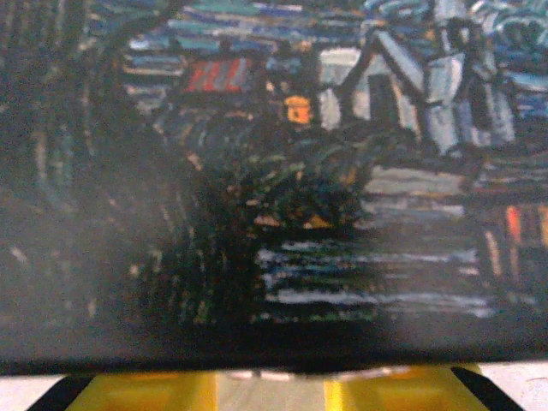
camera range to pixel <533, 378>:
117 mm
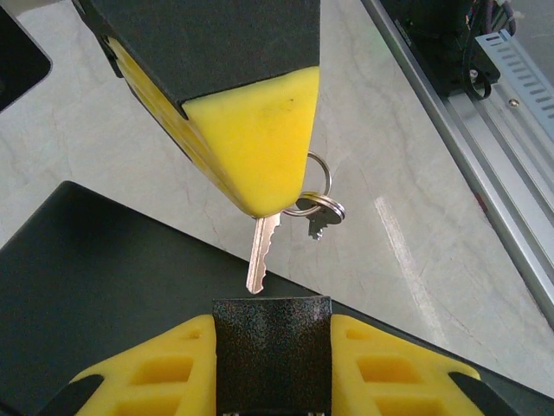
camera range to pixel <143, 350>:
72 mm
